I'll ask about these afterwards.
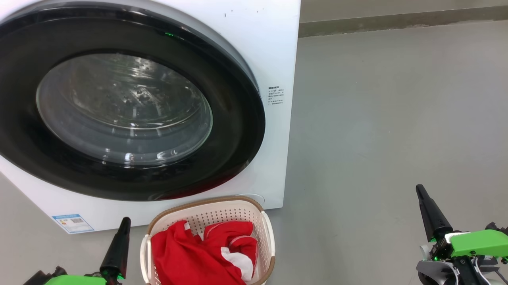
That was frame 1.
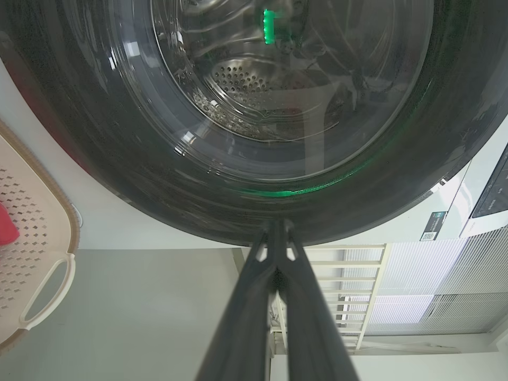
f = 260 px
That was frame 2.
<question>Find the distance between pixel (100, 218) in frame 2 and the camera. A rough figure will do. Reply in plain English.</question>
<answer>The distance between the camera and pixel (100, 218) in frame 2 comes out to 43 centimetres.</answer>
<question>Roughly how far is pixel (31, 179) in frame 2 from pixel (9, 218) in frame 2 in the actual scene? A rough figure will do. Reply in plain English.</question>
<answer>Pixel (31, 179) in frame 2 and pixel (9, 218) in frame 2 are 7 centimetres apart.</answer>
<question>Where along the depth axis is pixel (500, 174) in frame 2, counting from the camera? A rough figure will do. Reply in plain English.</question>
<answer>The depth of pixel (500, 174) in frame 2 is 31 centimetres.</answer>
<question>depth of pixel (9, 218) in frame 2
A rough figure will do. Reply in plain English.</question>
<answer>The range from the camera to pixel (9, 218) in frame 2 is 38 centimetres.</answer>
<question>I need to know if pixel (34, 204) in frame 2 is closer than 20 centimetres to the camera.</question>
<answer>No.</answer>
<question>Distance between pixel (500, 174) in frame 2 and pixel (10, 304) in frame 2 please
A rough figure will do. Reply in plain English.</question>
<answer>Pixel (500, 174) in frame 2 and pixel (10, 304) in frame 2 sit about 65 centimetres from each other.</answer>
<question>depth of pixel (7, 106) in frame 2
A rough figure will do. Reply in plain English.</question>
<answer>From where the picture was taken, pixel (7, 106) in frame 2 is about 32 centimetres away.</answer>
